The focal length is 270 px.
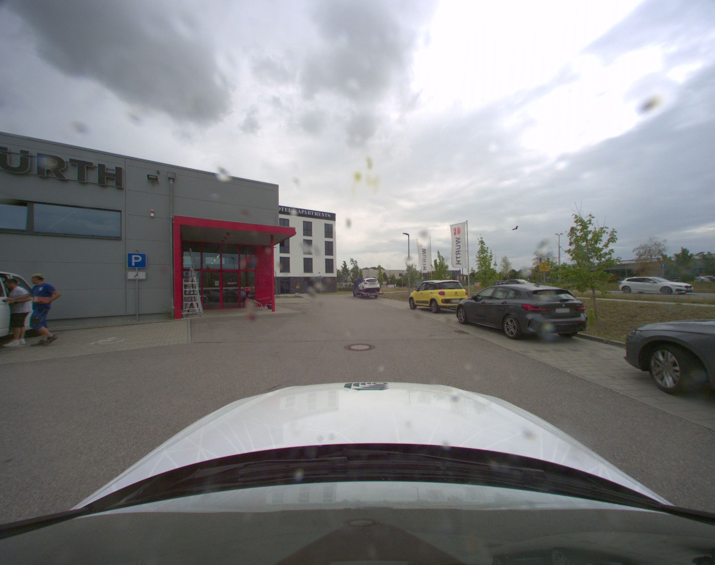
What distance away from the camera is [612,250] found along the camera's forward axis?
11084 millimetres

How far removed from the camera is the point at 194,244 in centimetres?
1630

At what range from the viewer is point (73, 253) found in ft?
33.1

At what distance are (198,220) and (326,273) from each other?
36.8 metres

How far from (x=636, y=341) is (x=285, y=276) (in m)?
43.9

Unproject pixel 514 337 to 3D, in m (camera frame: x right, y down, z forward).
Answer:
(3.98, 1.48, 7.03)

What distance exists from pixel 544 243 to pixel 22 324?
197ft

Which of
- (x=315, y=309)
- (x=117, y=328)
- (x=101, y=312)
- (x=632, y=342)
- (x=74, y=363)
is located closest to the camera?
(x=632, y=342)

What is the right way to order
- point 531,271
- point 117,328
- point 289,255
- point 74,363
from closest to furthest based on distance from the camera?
point 74,363
point 117,328
point 289,255
point 531,271

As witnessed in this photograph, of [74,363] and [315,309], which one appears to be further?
[315,309]

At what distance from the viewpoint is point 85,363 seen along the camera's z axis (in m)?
5.25

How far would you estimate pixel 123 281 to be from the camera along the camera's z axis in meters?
10.9

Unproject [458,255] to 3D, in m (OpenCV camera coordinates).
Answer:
(8.37, -2.16, 23.46)

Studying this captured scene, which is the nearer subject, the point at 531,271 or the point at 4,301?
the point at 4,301

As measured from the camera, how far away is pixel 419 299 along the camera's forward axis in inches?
589

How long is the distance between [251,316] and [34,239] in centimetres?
776

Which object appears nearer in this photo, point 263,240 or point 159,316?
point 159,316

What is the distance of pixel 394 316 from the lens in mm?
11783

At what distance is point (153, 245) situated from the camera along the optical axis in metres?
11.4

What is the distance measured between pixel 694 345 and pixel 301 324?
900 centimetres

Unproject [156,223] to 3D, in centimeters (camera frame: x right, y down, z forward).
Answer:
(-884, -242, 1147)

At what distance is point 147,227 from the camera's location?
37.1 feet

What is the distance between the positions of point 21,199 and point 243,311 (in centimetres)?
881
